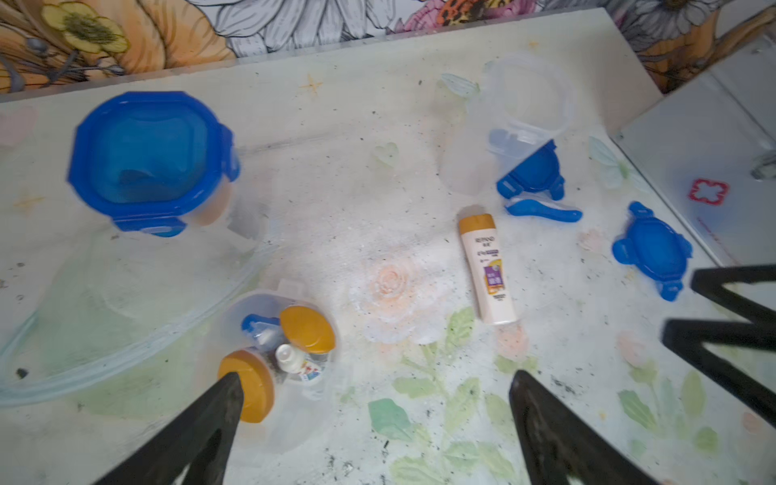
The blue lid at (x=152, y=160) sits 18.0 cm from the gripper's fingertips.
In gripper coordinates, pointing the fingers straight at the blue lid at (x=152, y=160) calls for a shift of 13.8 cm left and 5.1 cm up.
